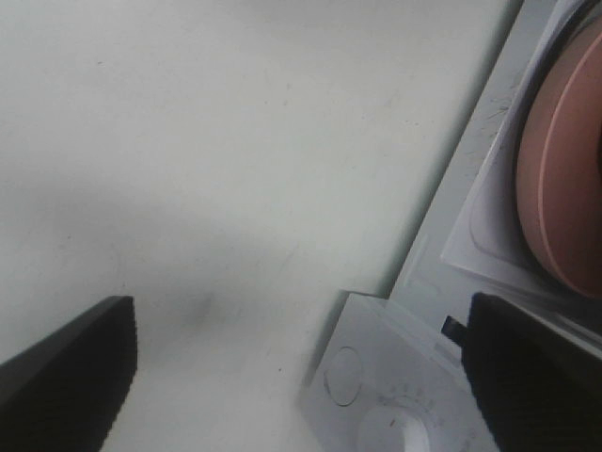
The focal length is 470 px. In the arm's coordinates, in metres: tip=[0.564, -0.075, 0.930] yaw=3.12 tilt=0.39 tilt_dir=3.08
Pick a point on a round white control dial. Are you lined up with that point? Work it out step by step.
Round white control dial: at (391, 429)
Spot straight below the gripper: (179, 157)
Offset right in the picture ≈ 0.081 m
Offset up in the picture ≈ -0.125 m
Picture right, in the arm's axes = (cos(yaw), sin(yaw)) = (cos(3.12), sin(3.12)) = (-1.000, 0.022)
Picture up, in the arm's axes = (-sin(yaw), cos(yaw)) = (-0.022, -1.000)
Move = offset right × picture right + offset up × picture up = 0.081 × (-1.000, 0.022) + (-0.125) × (-0.022, -1.000) = (-0.078, 0.127) m
New position = tip + move = (0.564, -0.075) + (-0.078, 0.127) = (0.486, 0.052) m
Length of the move = √((-0.078)² + 0.127²) = 0.149 m
Lined up (within 0.02 m)? 0.149 ≥ 0.02, so no
